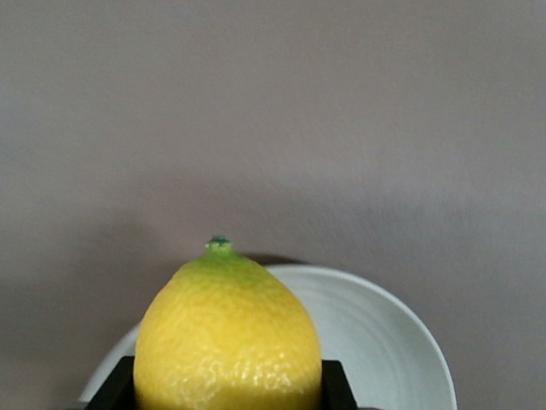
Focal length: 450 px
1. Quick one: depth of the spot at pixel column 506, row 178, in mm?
Estimated at 264 millimetres.
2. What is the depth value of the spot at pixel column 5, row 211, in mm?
Close to 194 millimetres.
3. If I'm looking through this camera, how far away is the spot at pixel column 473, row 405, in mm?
272 millimetres, roughly.
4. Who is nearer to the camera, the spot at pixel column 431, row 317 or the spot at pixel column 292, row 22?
The spot at pixel column 292, row 22, I think.
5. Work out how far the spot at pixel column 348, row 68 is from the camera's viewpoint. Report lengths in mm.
It's 233 millimetres away.
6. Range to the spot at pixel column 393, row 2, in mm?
237 millimetres or so.
